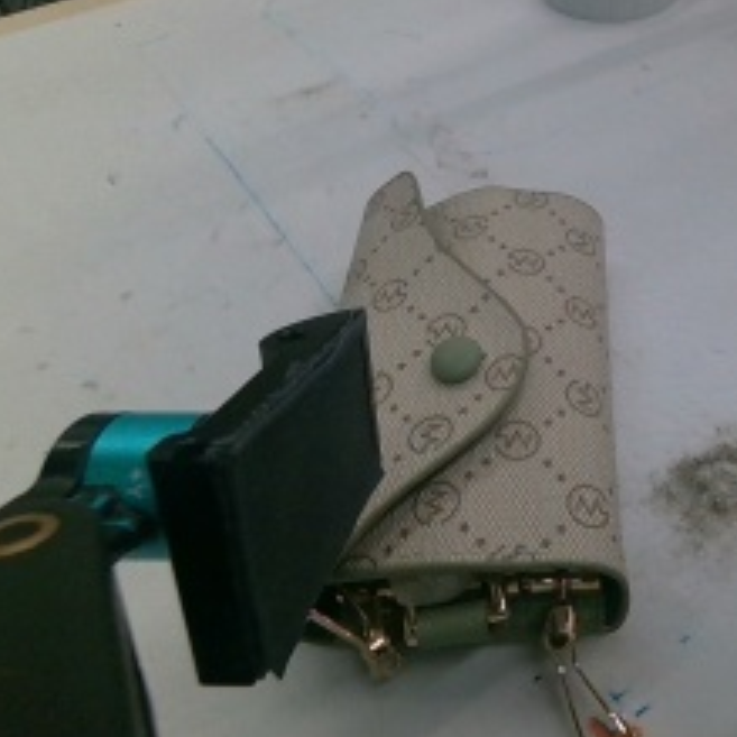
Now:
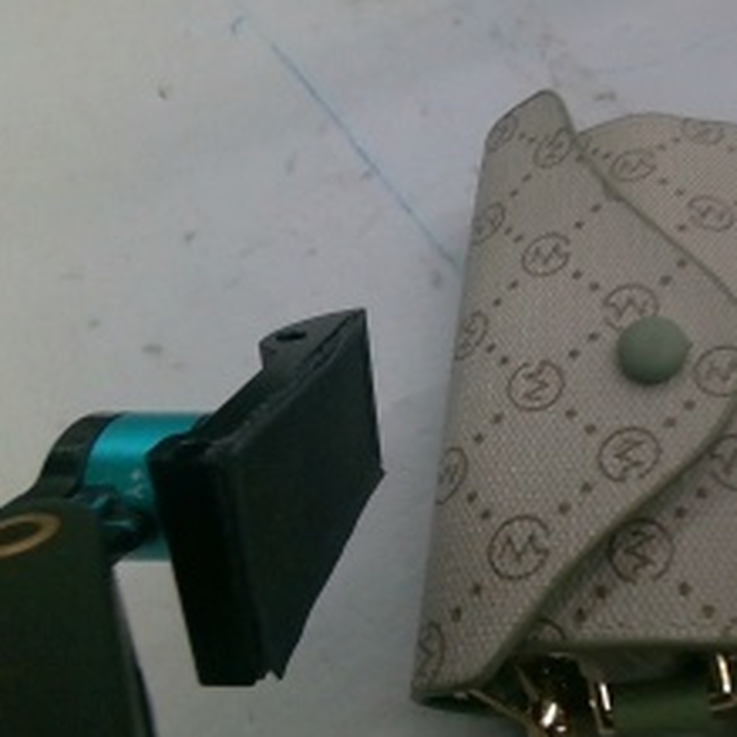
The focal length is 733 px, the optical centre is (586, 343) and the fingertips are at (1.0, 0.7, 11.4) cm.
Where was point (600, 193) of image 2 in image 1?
[433, 248]
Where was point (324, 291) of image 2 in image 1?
[235, 334]
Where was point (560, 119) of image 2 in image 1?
[412, 193]
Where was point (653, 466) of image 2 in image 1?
[445, 440]
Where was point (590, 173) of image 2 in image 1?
[428, 233]
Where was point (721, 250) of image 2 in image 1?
[530, 289]
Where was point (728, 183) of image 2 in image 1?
[544, 238]
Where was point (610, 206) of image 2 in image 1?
[439, 258]
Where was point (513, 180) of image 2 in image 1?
[375, 241]
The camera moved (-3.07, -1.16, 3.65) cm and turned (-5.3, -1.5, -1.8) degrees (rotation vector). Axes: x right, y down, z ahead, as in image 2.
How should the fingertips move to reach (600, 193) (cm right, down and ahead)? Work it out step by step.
Match in image 1: (433, 248)
Lens distortion: small
Corrected for the turn = (433, 248) rotated by (5.3, 1.5, 1.8) degrees = (455, 174)
Parallax in x = 455 − 600 = -145 px
Pixels from centre = 455 − 586 = -131 px
Depth = (focal length × move right − pixels from centre × move ahead) / parallax = (733 × (-3.07) − (-131) × 3.65) / (-145) = (-2250.31 − (-478.15)) / (-145) = -1772.16 / (-145) = 12.2 cm
Right of the camera = (x − centre x) × depth / focal length = (600 − 586) × 12.2 / 733 = 0.2 cm
Down from the camera = (y − centre y) × depth / focal length = (193 − 343) × 12.2 / 733 = -2.5 cm
From the fingertips = (right, down, depth) − fingertips = (0.2, -2.5, 12.2) − (1.0, 0.7, 11.4) = (-0.8, -3.2, 0.8) cm
Would closing now pinch that exact spot? no
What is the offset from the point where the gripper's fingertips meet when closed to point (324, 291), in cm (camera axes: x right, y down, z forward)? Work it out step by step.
Match in image 1: (235, 334)
Lens distortion: small
Corrected for the turn = (235, 334) rotated by (5.3, 1.5, 1.8) degrees = (258, 256)
Parallax in x = 258 − 324 = -66 px
Pixels from centre = 258 − 586 = -328 px
Depth = (focal length × move right − pixels from centre × move ahead) / parallax = (733 × (-3.07) − (-328) × 3.65) / (-66) = (-2250.31 − (-1197.2)) / (-66) = -1053.11 / (-66) = 16.0 cm
Right of the camera = (x − centre x) × depth / focal length = (324 − 586) × 16.0 / 733 = -5.7 cm
Down from the camera = (y − centre y) × depth / focal length = (291 − 343) × 16.0 / 733 = -1.1 cm
From the fingertips = (right, down, depth) − fingertips = (-5.7, -1.1, 16.0) − (1.0, 0.7, 11.4) = (-6.7, -1.8, 4.6) cm
Would closing now pinch that exact spot? no
